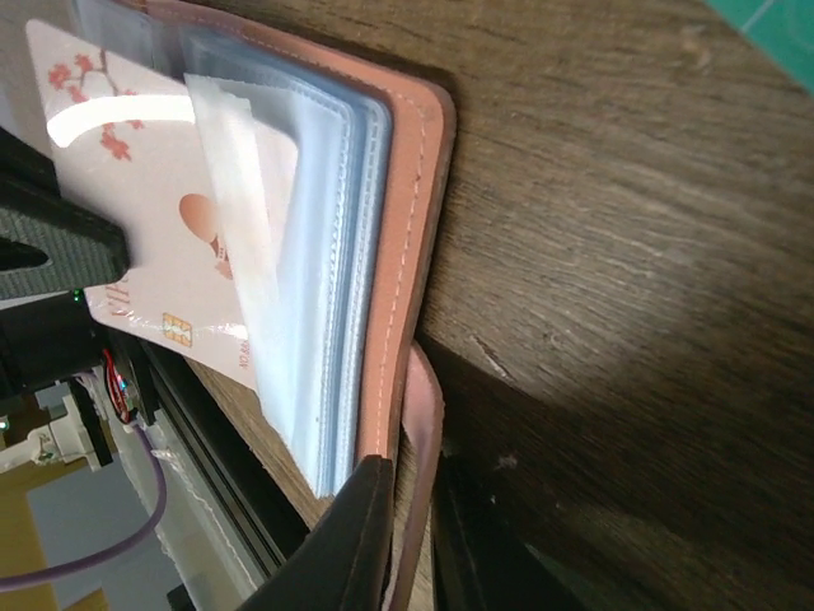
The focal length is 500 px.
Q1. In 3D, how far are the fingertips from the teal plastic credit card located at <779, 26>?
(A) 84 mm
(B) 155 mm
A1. A

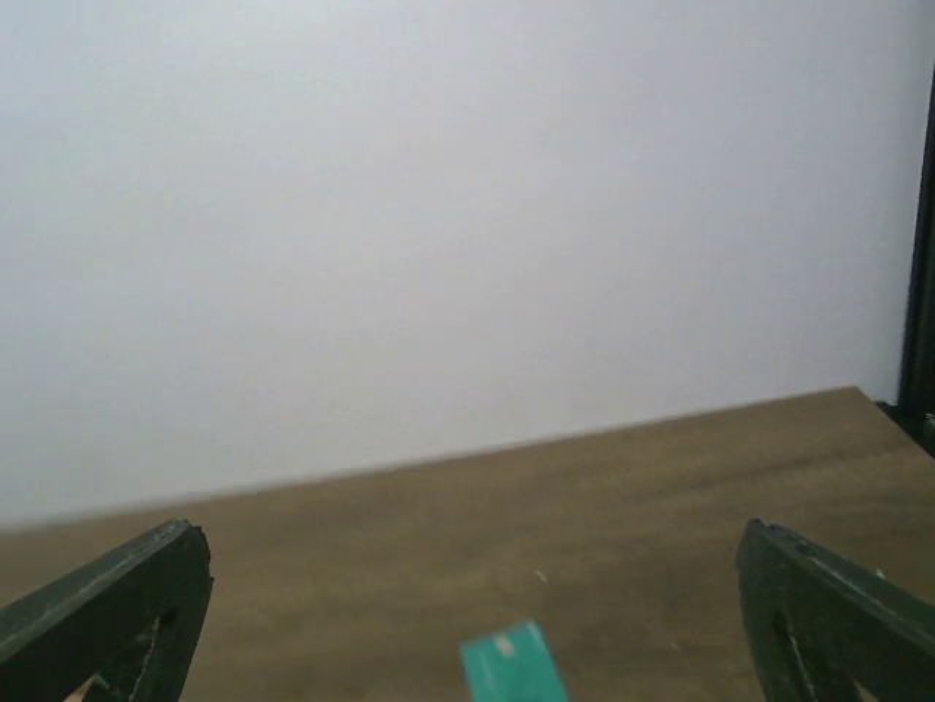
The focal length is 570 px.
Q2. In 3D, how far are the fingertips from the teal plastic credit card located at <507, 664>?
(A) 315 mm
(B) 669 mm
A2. A

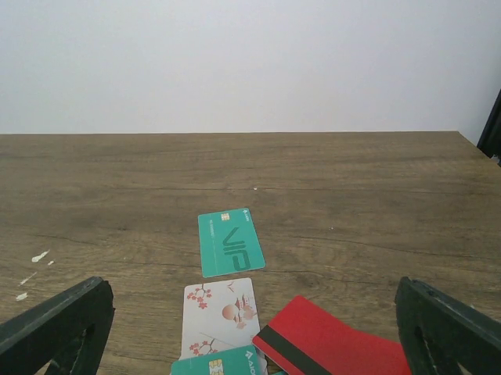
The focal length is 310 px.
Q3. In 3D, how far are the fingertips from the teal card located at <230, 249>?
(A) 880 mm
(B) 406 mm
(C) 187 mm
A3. C

